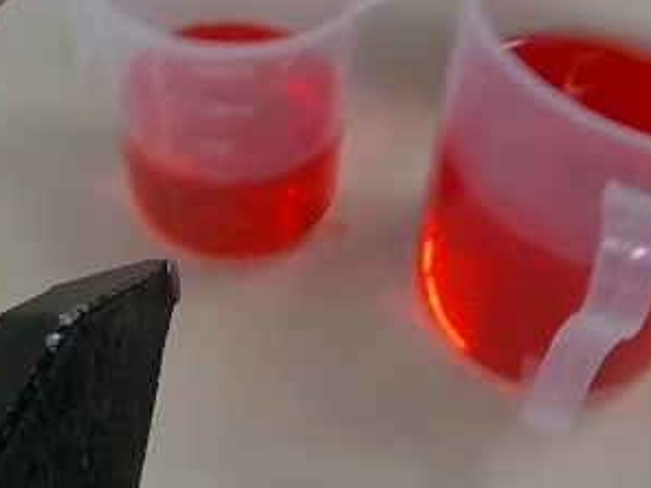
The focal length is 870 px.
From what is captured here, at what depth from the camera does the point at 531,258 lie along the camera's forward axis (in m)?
0.195

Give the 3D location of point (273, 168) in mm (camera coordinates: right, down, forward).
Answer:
(-14, -20, 235)

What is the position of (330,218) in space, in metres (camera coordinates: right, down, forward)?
(0.002, -0.008, 0.273)

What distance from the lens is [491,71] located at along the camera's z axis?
174mm

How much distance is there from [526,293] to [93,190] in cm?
14.0

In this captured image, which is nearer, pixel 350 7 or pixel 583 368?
pixel 583 368

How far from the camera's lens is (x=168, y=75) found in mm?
207

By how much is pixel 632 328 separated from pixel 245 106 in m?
0.106

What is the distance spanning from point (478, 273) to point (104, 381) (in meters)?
0.144

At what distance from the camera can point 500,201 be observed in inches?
7.56

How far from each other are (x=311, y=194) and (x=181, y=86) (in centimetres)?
5.8

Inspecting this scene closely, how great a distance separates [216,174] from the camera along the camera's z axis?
0.233 meters

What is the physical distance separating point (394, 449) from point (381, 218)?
0.251ft

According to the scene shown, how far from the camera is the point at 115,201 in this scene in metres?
0.270

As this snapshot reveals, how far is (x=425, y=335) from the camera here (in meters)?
0.250

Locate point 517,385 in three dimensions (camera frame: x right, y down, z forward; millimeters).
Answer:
(52, 39, 234)

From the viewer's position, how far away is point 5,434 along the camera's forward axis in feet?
0.212

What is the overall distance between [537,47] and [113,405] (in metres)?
0.186

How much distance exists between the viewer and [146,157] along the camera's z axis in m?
0.235

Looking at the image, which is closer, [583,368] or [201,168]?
[583,368]
